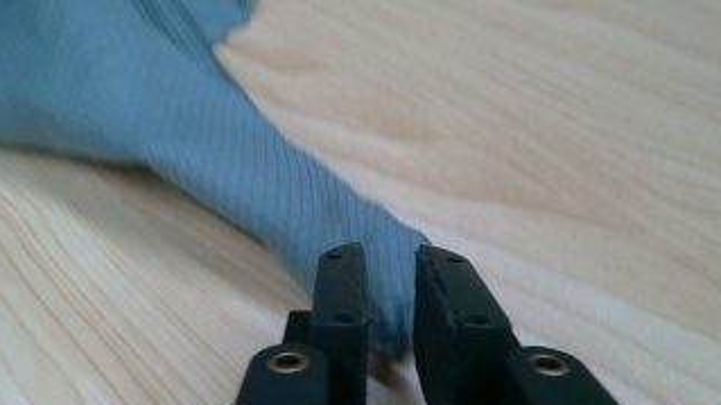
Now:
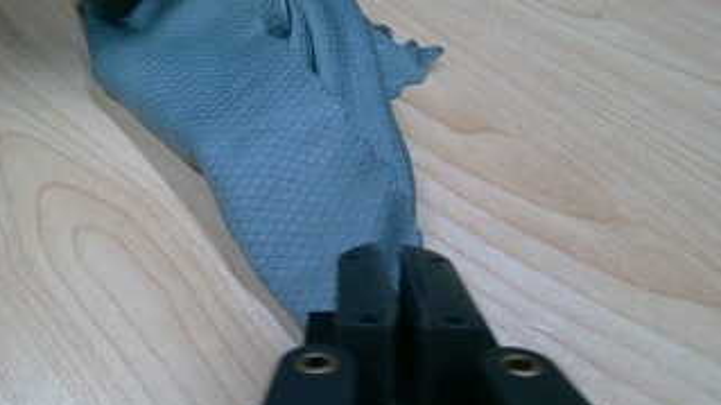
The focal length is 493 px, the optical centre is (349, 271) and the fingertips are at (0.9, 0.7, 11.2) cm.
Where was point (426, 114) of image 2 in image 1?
[251, 56]
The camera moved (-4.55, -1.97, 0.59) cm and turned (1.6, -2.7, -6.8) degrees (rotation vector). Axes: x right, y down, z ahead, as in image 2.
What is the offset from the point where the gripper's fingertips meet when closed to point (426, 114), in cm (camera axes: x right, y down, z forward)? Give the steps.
Same point in image 1: (251, 56)
Lens distortion: small
Corrected for the turn = (251, 56) rotated by (-1.6, 2.7, 6.8) degrees = (301, 65)
Disparity in x = 301 − 426 = -125 px
Pixels from centre = 301 − 349 = -48 px
Depth = (focal length × move right − pixels from centre × move ahead) / disparity = (493 × (-4.55) − (-48) × 0.59) / (-125) = (-2243.15 − (-28.32)) / (-125) = -2214.83 / (-125) = 17.7 cm
Right of the camera = (x − centre x) × depth / focal length = (426 − 349) × 17.7 / 493 = 2.8 cm
Down from the camera = (y − centre y) × depth / focal length = (114 − 271) × 17.7 / 493 = -5.6 cm
Offset = (right, down, depth) − fingertips = (2.8, -5.6, 17.7) − (0.9, 0.7, 11.2) = (1.9, -6.3, 6.5) cm
Between the fingers? no
